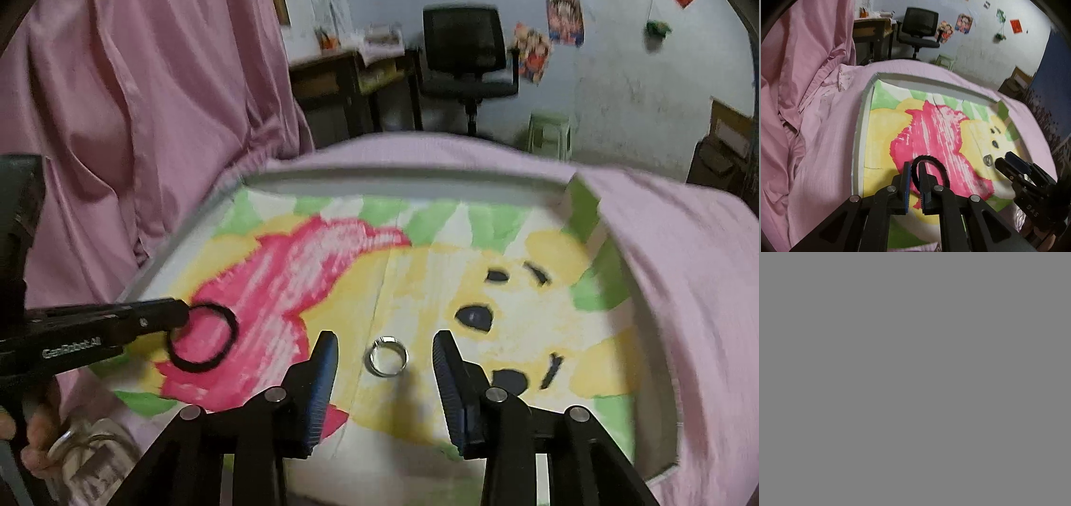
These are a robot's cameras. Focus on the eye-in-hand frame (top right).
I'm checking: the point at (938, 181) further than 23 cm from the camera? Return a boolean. false
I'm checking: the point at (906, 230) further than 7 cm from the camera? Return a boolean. true
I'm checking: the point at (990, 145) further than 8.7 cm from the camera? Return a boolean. true
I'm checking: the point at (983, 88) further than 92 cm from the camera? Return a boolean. false
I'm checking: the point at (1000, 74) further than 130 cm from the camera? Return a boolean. true
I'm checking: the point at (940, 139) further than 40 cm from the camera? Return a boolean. false
